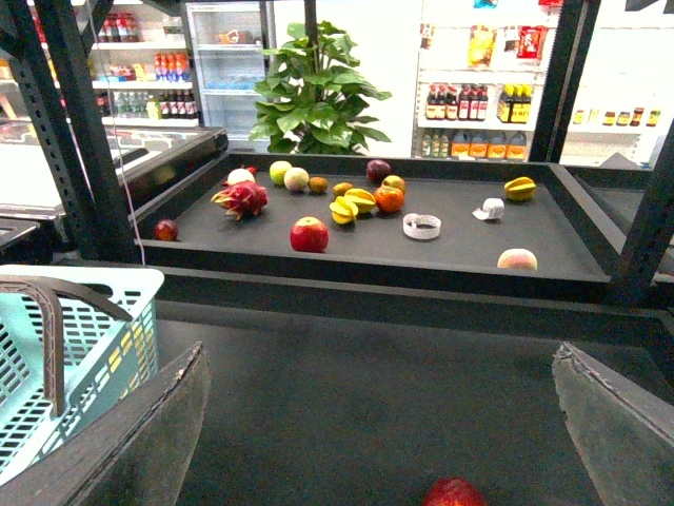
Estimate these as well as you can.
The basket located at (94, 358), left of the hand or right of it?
Left, judging by the image.
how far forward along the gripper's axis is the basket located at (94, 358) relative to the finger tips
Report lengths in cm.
Approximately 24.2 centimeters.
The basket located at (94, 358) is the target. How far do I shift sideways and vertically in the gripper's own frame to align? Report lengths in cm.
The gripper should go 25.9 centimeters to the left and 23.5 centimeters down.
